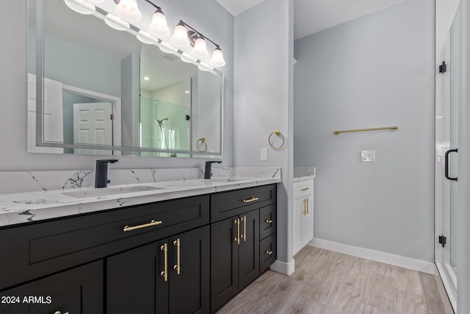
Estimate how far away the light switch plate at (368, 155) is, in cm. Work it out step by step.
Edge pixels: (360, 156), (375, 156)
True size ≈ 16.4 cm
Apparent size = 375 − 360 = 15 px
Focal length ≈ 210 px
Depth = focal length × true size / apparent size = 210 × 16.4 / 15 = 229.6 cm
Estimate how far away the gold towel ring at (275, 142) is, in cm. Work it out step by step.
Edge pixels: (276, 130), (276, 150)
True size ≈ 19.1 cm
Apparent size = 150 − 130 = 20 px
Depth = focal length × true size / apparent size = 210 × 19.1 / 20 = 200.6 cm
